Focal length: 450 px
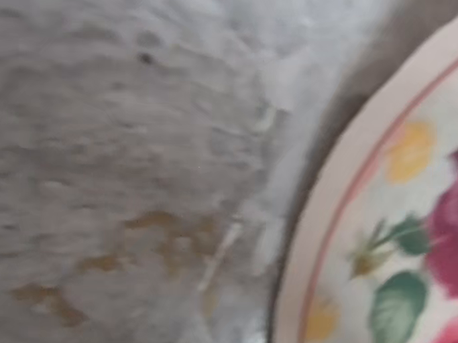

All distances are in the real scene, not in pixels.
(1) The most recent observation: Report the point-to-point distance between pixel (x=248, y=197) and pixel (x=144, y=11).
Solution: ~3.5 cm
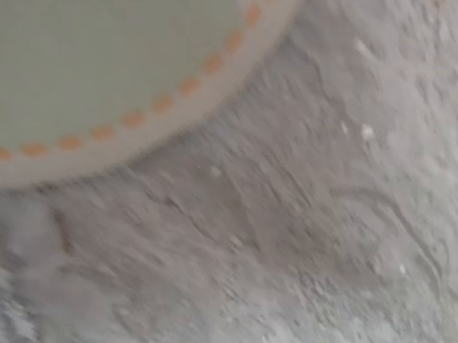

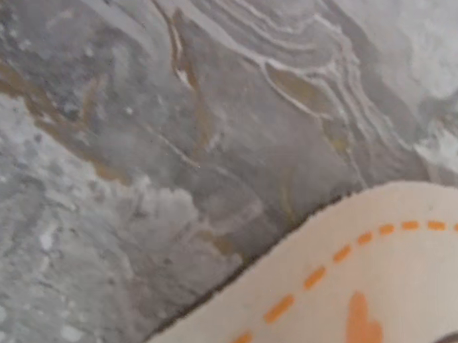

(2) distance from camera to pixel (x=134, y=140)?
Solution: ~9.8 cm
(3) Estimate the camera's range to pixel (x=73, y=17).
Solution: ~10.1 cm
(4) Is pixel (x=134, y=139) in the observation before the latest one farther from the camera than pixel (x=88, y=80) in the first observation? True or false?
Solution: true
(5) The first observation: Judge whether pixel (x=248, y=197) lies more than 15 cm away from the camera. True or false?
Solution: false
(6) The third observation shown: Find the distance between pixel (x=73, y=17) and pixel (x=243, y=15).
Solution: ~3.4 cm
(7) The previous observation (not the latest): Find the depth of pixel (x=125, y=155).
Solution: ~11.8 cm
